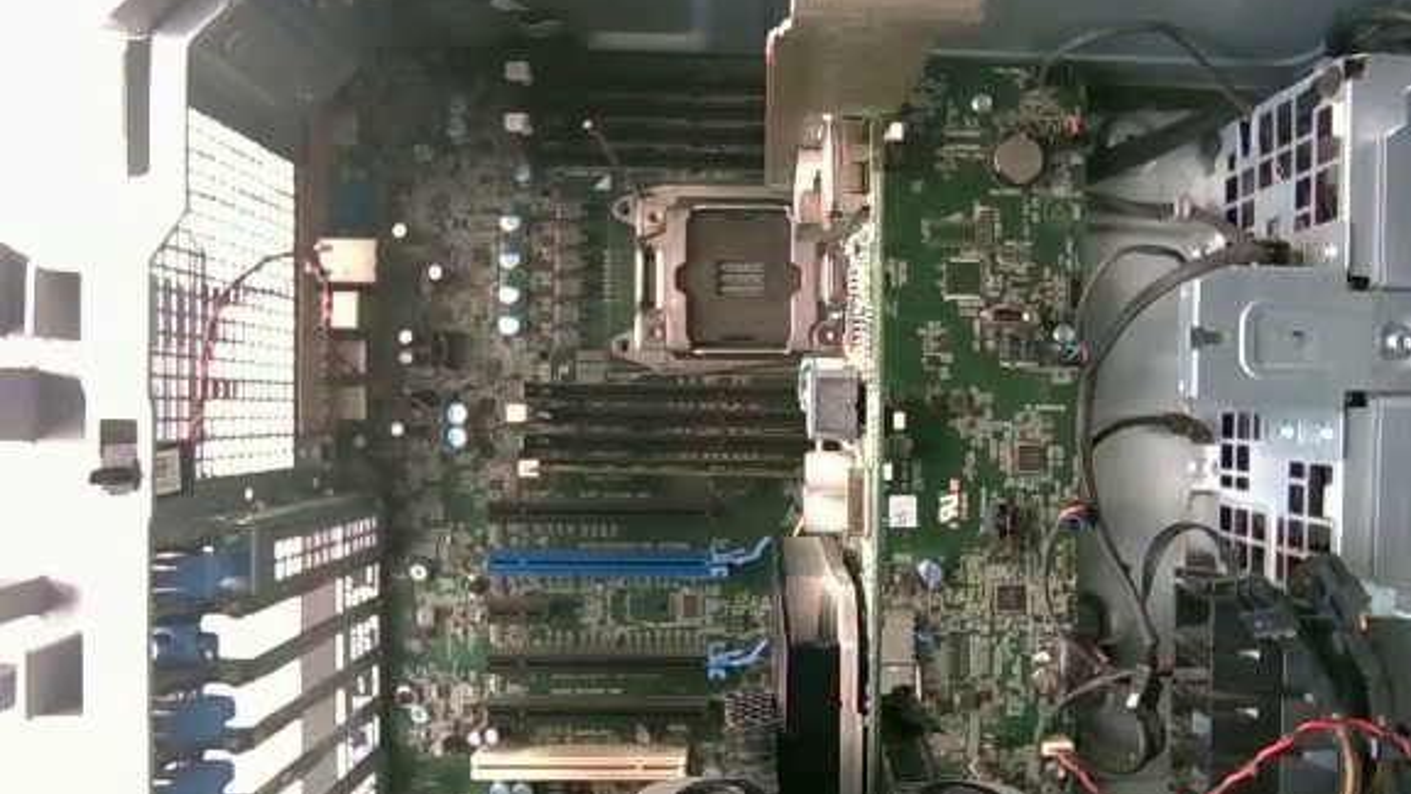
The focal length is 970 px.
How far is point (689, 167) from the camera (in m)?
0.39
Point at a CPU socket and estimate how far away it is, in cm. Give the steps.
Position in the image: (738, 283)
Edges: (727, 187), (727, 366)
Size in the image = 366 − 187 = 179 px
Real size ≈ 7.3 cm
Depth = focal length × real size / size in the image = 970 × 7.3 / 179 = 39.6 cm
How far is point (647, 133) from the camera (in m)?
0.39
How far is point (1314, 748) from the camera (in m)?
0.33
